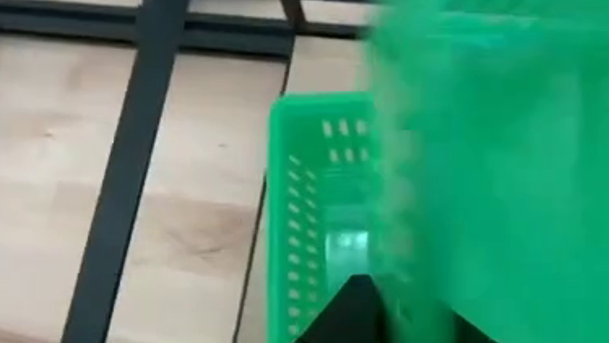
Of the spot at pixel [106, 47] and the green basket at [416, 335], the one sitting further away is the spot at pixel [106, 47].
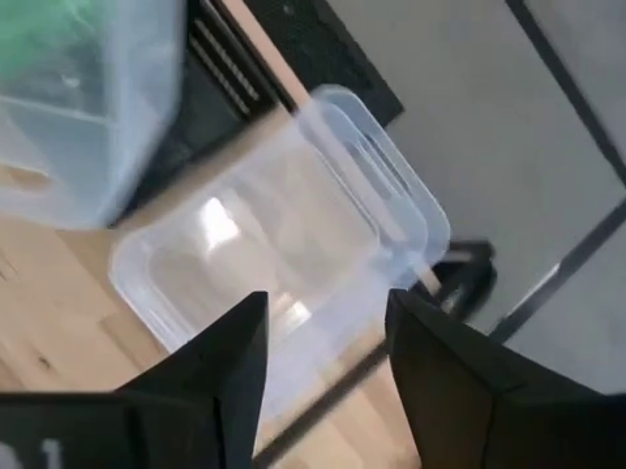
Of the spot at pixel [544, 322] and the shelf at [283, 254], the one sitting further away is the spot at pixel [544, 322].
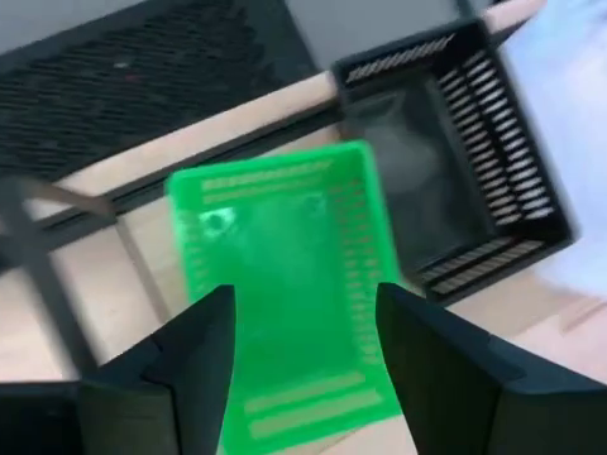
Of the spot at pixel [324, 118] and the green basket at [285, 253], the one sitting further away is the spot at pixel [324, 118].
